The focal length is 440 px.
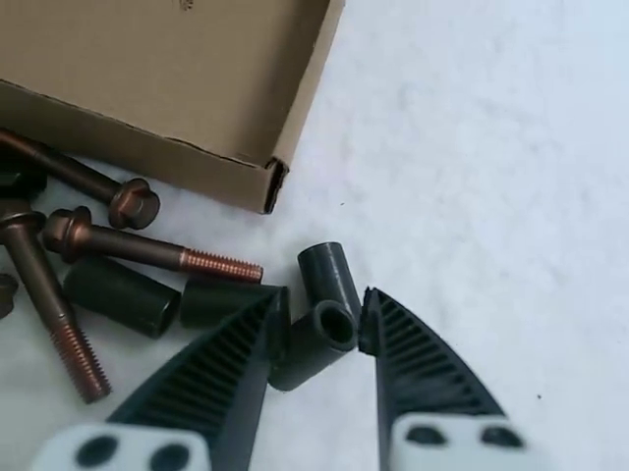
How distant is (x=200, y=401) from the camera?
8.7 centimetres

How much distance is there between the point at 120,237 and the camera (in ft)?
0.518

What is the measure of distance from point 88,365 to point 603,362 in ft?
0.668

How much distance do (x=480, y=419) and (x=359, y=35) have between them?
20.4cm

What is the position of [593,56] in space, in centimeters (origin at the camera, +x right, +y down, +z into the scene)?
(16.3, -10.7, 26.4)

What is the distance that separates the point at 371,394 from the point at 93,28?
0.198 metres

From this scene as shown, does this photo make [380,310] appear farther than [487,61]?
No

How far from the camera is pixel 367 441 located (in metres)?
0.162

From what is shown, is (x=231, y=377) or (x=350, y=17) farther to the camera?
(x=350, y=17)

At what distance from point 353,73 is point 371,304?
14.2 centimetres

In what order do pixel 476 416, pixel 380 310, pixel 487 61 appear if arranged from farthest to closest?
pixel 487 61
pixel 380 310
pixel 476 416

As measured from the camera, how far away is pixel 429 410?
81mm

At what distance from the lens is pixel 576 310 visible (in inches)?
7.74

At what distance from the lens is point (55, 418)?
0.482ft

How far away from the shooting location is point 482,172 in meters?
0.216

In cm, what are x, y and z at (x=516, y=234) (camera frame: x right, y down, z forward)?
(9.1, -0.1, 20.6)

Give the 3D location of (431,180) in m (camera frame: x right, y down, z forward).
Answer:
(0.053, -0.027, 0.210)

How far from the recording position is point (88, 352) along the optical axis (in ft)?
0.491

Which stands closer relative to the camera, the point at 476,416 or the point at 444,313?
the point at 476,416

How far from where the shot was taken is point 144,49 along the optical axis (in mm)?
200

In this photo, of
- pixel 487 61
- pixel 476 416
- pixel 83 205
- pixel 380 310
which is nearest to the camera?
pixel 476 416

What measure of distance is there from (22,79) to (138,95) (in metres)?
0.047
